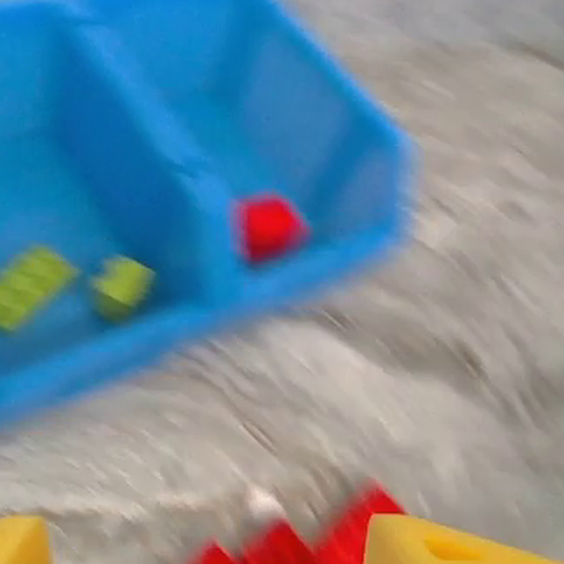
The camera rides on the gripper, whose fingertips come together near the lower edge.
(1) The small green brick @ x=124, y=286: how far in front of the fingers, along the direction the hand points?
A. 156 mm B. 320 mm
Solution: B
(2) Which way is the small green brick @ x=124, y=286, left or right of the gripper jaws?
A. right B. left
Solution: B
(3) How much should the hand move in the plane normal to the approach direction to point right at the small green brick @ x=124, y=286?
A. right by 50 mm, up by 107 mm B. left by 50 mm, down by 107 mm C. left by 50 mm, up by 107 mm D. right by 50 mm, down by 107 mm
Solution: B
